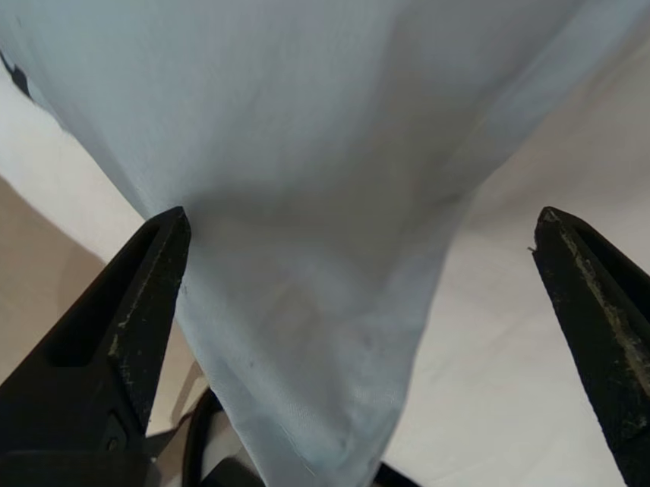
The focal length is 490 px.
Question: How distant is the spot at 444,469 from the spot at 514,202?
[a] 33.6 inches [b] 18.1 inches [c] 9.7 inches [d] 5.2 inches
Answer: [d]

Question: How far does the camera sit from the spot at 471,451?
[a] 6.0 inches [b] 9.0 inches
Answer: [b]

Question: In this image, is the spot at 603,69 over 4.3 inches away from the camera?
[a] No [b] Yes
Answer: [b]

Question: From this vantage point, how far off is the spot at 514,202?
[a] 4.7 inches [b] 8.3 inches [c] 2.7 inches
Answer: [b]

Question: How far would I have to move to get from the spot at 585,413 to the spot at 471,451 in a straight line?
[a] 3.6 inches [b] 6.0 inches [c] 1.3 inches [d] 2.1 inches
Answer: [d]

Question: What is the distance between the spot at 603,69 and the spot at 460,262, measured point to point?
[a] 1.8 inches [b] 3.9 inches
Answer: [b]

